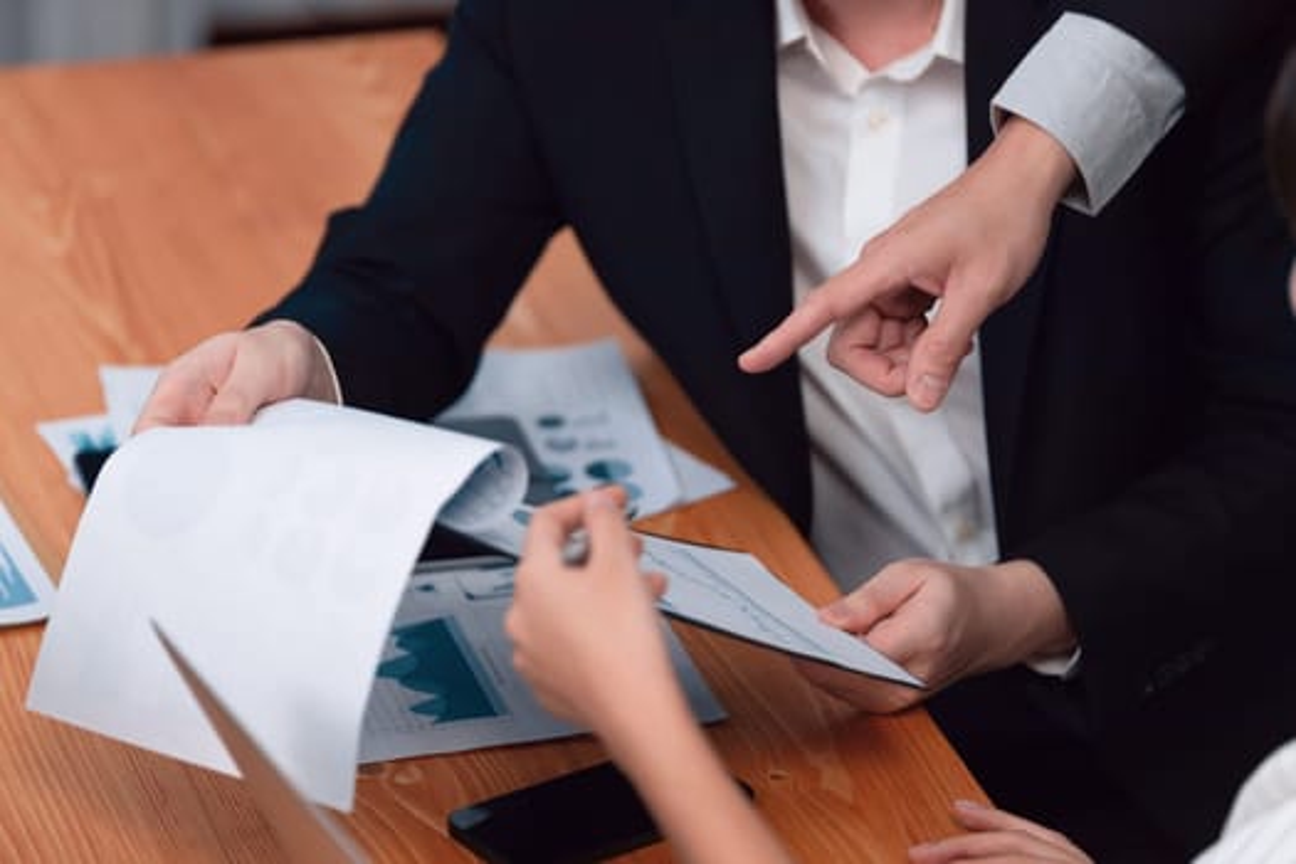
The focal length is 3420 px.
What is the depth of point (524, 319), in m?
2.425
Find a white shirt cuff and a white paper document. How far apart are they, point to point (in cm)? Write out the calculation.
White shirt cuff: at (1094, 102), depth ≈ 201.9 cm
White paper document: at (250, 581), depth ≈ 175.7 cm
Gap across the image ≈ 54.0 cm
Depth gap = 201.9 − 175.7 = 26.2 cm
Distance = √(gap across the image² + depth gap²) = √(54.0² + 26.2²) = 60.0 cm
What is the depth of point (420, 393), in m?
2.199
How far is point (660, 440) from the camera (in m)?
2.266
